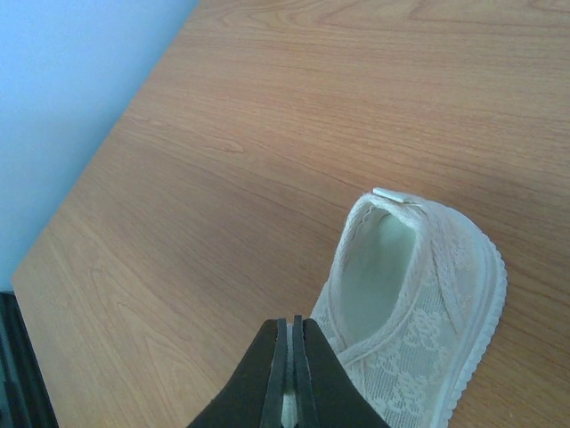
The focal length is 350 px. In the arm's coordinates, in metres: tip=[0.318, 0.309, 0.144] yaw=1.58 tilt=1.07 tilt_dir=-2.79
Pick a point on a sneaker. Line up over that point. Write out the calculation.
Sneaker: at (411, 303)
Going straight down, the gripper lands at: (372, 363)
Offset right in the image ~ 0.020 m
Offset up in the image ~ 0.021 m
Image right, in the arm's axes = (cos(yaw), sin(yaw)) = (cos(1.58), sin(1.58)) = (-0.009, 1.000)
Image up, in the arm's axes = (-sin(yaw), cos(yaw)) = (-1.000, -0.009)
Move = offset right * image right + offset up * image up = 0.020 * (-0.009, 1.000) + 0.021 * (-1.000, -0.009) = (-0.021, 0.020) m
New position = tip + move = (0.318, 0.309) + (-0.021, 0.020) = (0.297, 0.329) m
Distance to move = sqrt((-0.021)**2 + 0.020**2) = 0.029 m
Lined up before the move (within 0.02 m)? 0.029 >= 0.02, so no
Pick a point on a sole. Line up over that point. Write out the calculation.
Sole: at (485, 316)
Going straight down, the gripper lands at: (372, 363)
Offset right in the image ~ 0.043 m
Offset up in the image ~ 0.023 m
Image right, in the arm's axes = (cos(yaw), sin(yaw)) = (cos(1.58), sin(1.58)) = (-0.009, 1.000)
Image up, in the arm's axes = (-sin(yaw), cos(yaw)) = (-1.000, -0.009)
Move = offset right * image right + offset up * image up = 0.043 * (-0.009, 1.000) + 0.023 * (-1.000, -0.009) = (-0.023, 0.043) m
New position = tip + move = (0.318, 0.309) + (-0.023, 0.043) = (0.295, 0.352) m
Distance to move = sqrt((-0.023)**2 + 0.043**2) = 0.049 m
Lined up before the move (within 0.02 m)? 0.049 >= 0.02, so no
